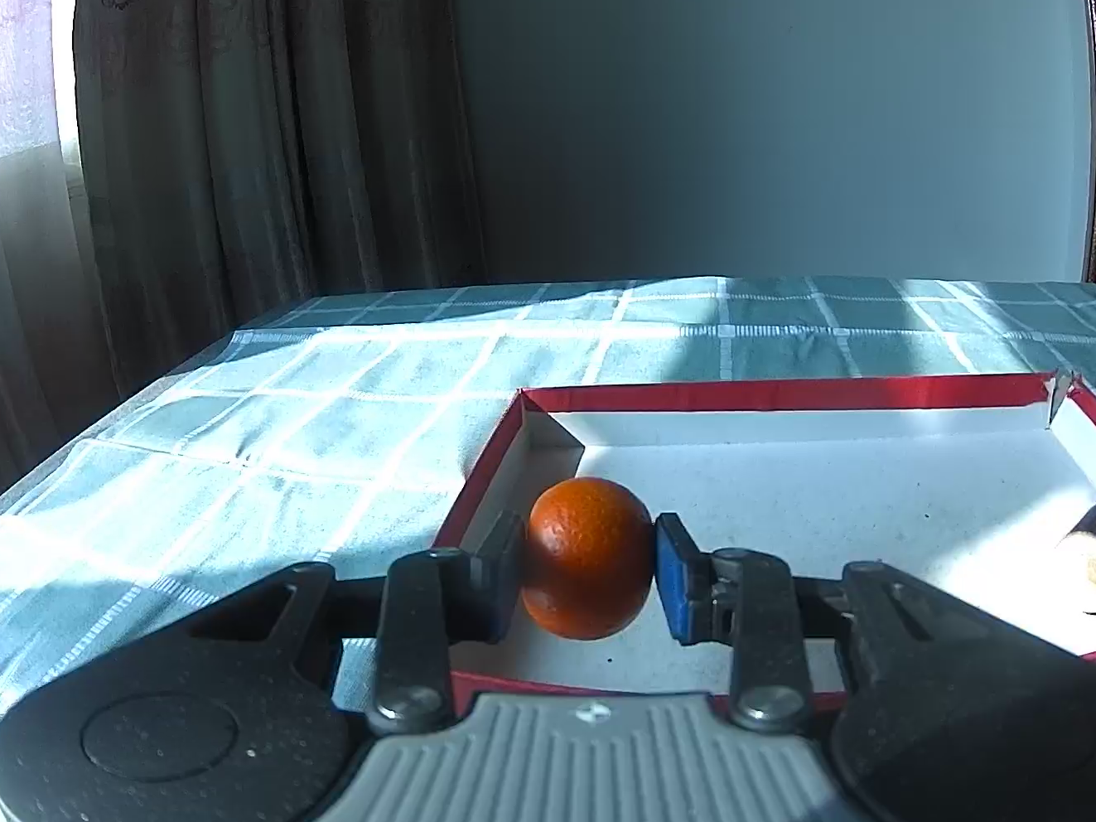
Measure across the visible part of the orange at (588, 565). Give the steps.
True span ≈ 3.9 cm
Edges: (583, 639), (596, 478)
Apparent span = √((596 − 583)² + (639 − 478)²) = 162 px
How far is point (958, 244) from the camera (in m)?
0.957
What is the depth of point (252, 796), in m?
0.041
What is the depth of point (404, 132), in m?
1.116
